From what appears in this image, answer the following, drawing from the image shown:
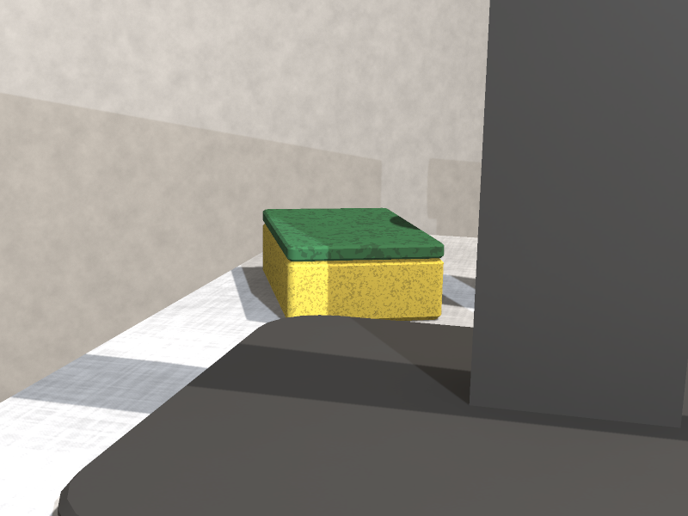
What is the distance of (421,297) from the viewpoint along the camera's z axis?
35.7cm

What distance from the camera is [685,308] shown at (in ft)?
0.731

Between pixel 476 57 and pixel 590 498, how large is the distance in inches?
125.29

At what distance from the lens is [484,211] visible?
0.230 m

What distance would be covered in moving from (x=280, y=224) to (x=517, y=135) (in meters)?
0.184

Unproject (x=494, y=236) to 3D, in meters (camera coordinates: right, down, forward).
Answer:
(0.040, -0.006, 0.231)

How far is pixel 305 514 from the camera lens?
180mm

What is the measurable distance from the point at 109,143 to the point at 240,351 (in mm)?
2431

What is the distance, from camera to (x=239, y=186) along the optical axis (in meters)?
2.839

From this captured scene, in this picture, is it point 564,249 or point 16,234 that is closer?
point 564,249

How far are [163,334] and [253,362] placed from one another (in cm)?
7.4

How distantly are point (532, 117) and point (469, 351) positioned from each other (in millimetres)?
94

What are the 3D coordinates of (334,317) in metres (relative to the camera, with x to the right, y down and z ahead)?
(-0.004, 0.022, 0.326)

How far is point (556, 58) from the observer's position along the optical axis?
219mm

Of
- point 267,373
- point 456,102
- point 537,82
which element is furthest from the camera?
point 456,102

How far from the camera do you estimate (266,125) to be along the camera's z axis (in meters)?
2.848

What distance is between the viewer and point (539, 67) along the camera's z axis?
22.0cm

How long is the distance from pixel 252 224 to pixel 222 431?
8.811 ft

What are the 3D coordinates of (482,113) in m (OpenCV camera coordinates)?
(0.520, -0.543, 3.302)

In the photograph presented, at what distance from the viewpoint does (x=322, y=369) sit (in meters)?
0.269

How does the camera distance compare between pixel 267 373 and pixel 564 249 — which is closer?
pixel 564 249

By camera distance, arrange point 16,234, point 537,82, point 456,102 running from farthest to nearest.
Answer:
point 456,102
point 16,234
point 537,82

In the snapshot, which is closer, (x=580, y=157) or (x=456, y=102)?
(x=580, y=157)
